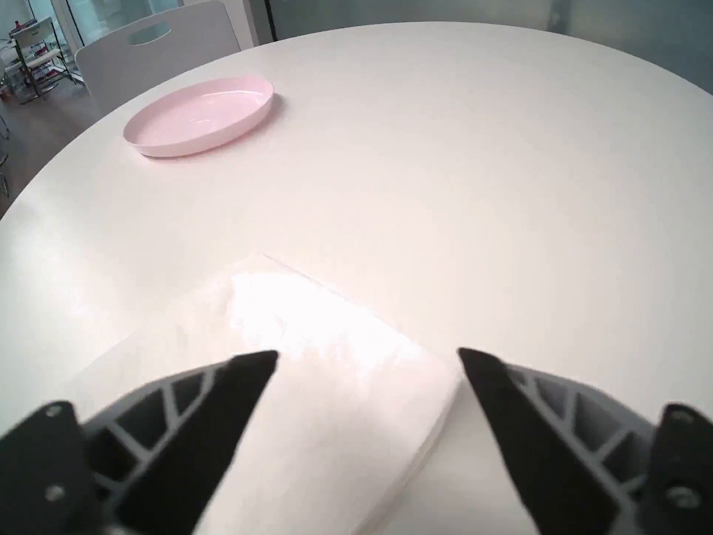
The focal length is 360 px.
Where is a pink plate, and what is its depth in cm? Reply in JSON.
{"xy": [199, 117], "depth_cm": 43.2}
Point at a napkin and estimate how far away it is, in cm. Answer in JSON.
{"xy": [347, 418], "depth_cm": 16.8}
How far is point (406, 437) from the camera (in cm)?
15.9
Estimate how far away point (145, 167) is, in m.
0.360
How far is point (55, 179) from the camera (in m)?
0.377
